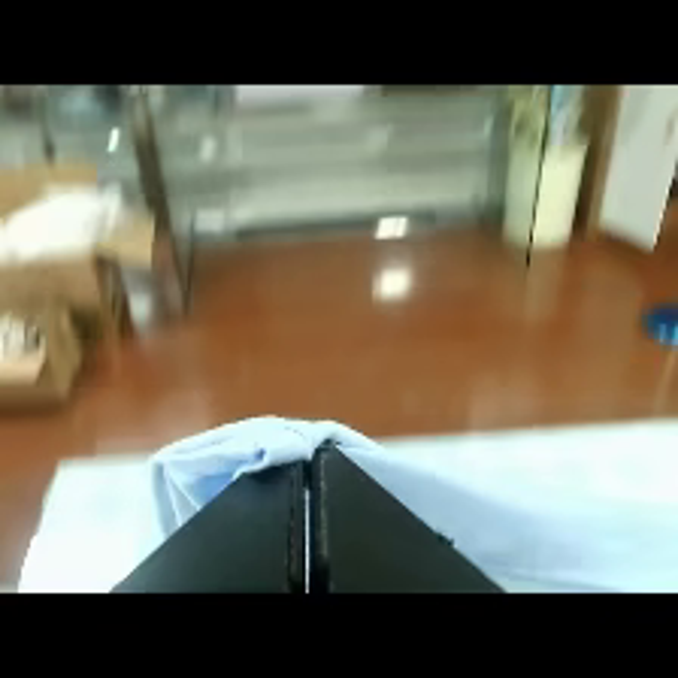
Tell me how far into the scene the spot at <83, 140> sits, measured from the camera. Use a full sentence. Measured from the camera, the spot at <83, 140> is 1.49 m away.
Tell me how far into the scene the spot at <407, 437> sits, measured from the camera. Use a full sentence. Measured from the camera, the spot at <407, 437> is 1.01 m away.
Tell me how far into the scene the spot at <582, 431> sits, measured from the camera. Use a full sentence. Measured from the camera, the spot at <582, 431> is 1.01 m away.
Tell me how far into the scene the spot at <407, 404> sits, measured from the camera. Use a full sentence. Measured from the camera, the spot at <407, 404> is 1.07 m away.
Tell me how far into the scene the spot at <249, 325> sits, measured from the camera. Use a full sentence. Measured from the camera, the spot at <249, 325> is 1.28 m away.
